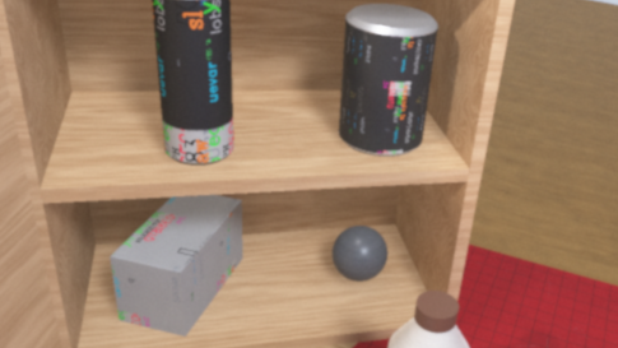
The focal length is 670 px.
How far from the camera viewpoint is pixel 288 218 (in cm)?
74.9

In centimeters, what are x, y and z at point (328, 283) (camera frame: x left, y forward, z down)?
(-2.0, 67.9, 11.1)

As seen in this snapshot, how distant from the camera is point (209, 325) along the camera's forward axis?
24.56 inches

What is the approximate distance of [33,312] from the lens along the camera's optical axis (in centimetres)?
52.1

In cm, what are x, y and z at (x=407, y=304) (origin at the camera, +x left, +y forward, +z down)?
(-9.8, 65.3, 12.9)

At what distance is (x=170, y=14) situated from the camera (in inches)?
18.65

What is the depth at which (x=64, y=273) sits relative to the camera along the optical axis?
561 mm

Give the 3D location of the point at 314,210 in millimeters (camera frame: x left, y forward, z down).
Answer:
(-7, 749, 41)

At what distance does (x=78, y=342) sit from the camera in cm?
60.2

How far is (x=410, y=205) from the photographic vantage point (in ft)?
2.336

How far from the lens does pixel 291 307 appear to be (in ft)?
2.121

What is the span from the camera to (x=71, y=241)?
60.1cm
